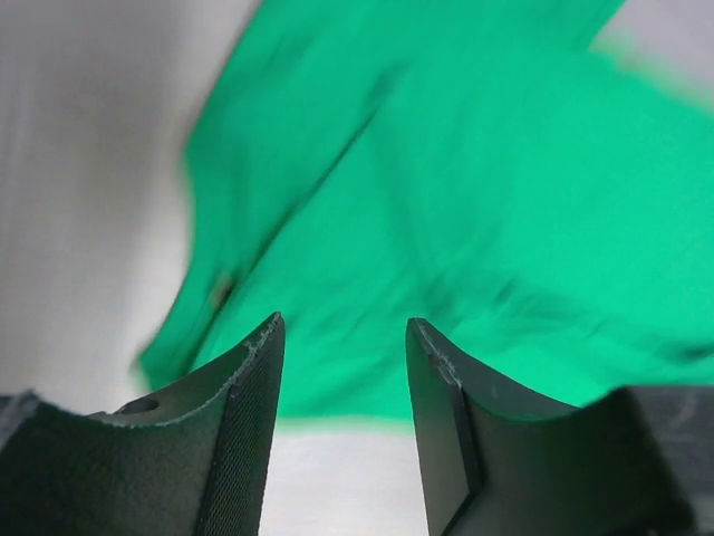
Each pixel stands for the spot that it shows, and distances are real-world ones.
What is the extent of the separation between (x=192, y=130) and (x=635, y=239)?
0.35 m

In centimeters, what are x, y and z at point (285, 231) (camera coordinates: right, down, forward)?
(-4.3, -2.3, 25.9)

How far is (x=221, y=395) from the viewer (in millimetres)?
80

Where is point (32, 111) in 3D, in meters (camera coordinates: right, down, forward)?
(-0.153, -0.075, 0.203)

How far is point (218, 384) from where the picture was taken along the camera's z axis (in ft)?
0.28

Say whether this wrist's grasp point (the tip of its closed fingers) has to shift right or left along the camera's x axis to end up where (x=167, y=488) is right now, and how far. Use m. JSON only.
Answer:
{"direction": "left", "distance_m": 0.022}

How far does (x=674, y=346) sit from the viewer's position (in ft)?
1.39

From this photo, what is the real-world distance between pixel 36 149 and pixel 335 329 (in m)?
0.19

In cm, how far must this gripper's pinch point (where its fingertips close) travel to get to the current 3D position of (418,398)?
3.9

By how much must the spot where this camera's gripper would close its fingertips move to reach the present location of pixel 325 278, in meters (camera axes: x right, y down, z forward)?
(-0.017, -0.013, 0.126)

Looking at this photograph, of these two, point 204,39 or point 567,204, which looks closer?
point 204,39

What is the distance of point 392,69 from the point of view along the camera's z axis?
10.00 inches

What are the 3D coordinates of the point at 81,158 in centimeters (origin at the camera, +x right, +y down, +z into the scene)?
(-13.7, -5.6, 21.5)

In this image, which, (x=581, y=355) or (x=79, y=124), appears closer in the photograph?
(x=79, y=124)

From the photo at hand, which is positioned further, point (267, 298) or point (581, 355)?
point (581, 355)

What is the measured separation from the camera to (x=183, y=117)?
0.741 ft

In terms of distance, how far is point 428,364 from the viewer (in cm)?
10.5

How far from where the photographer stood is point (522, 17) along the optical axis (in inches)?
10.73

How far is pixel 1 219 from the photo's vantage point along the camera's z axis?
0.691 feet

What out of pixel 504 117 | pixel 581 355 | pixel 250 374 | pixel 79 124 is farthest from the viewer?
pixel 581 355

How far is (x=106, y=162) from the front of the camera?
0.22m

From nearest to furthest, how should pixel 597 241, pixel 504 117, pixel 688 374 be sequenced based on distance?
pixel 504 117 → pixel 597 241 → pixel 688 374

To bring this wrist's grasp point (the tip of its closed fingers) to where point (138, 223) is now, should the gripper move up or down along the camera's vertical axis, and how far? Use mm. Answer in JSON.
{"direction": "up", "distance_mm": 43}

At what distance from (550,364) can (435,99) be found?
24.0cm

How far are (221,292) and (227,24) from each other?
14.3 cm

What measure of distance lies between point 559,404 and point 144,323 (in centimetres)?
23.3
